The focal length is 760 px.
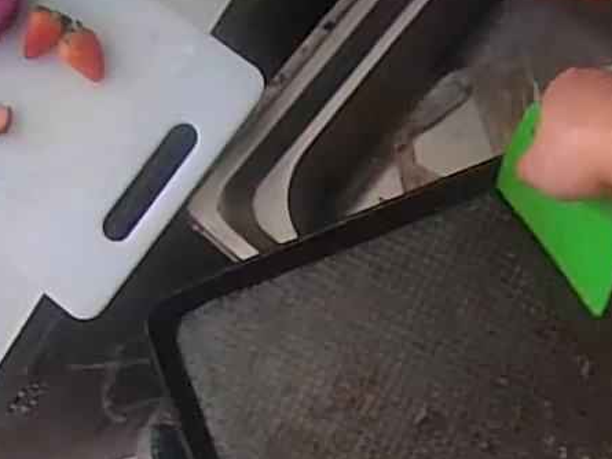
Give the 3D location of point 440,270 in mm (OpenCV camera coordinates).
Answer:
(102, 32, 582)

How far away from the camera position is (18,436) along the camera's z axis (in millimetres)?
618

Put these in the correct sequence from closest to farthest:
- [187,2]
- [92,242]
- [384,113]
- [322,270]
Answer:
[92,242] < [322,270] < [187,2] < [384,113]

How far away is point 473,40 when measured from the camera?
2.538ft

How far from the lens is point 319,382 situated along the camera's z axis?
566 mm

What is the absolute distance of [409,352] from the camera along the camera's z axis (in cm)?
57.2

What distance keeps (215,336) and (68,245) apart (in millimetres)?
128

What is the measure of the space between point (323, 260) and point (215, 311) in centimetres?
9.2

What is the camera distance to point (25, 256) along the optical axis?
0.534 meters

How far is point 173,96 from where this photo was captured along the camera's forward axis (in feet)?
1.762

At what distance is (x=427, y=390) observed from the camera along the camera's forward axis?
566mm

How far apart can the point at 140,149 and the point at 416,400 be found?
0.886 ft

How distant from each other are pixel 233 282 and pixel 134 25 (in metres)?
0.193

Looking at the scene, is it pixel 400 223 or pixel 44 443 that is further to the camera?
pixel 44 443

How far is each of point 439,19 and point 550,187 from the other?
1.154ft

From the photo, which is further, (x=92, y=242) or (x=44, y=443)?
(x=44, y=443)

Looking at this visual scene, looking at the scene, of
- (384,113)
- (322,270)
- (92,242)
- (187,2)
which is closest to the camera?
(92,242)

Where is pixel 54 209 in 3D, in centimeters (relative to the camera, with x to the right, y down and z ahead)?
(-17.4, -1.2, 53.3)

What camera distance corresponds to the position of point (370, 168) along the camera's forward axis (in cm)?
77.0

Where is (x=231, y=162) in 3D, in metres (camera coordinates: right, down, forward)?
(-0.059, -0.051, 0.620)

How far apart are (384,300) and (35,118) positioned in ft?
0.928

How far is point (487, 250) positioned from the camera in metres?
0.583

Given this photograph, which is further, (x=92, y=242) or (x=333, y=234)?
(x=333, y=234)
